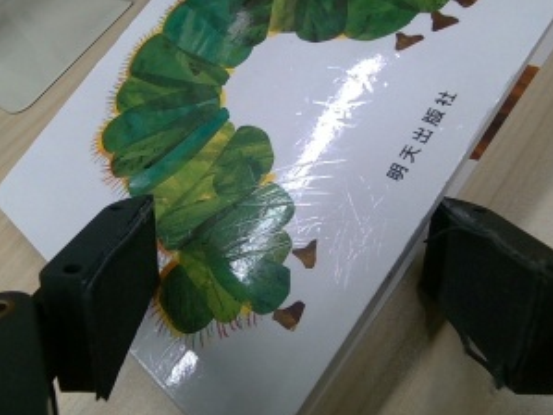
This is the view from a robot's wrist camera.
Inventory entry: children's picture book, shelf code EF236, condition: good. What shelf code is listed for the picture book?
EF236
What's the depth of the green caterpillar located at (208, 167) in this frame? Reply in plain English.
Close to 0.099 metres.
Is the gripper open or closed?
The gripper is open.
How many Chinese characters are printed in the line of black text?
There are five characters.
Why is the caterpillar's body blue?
It isn't blue; it's green.
